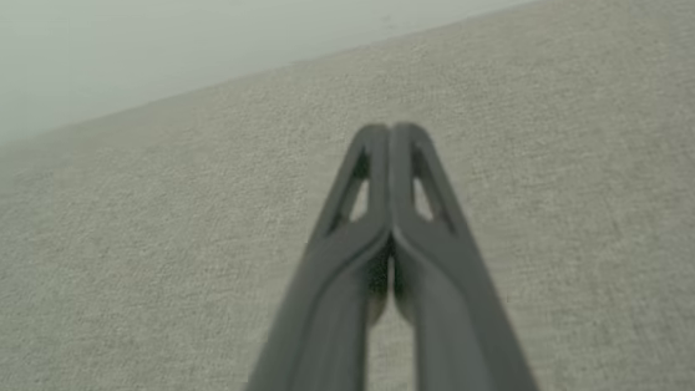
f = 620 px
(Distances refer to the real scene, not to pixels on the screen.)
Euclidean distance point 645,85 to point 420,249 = 9.9 inches
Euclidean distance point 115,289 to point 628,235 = 9.3 inches
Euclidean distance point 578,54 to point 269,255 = 7.7 inches
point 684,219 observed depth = 8.6 inches
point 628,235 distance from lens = 8.8 inches
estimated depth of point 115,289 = 12.3 inches
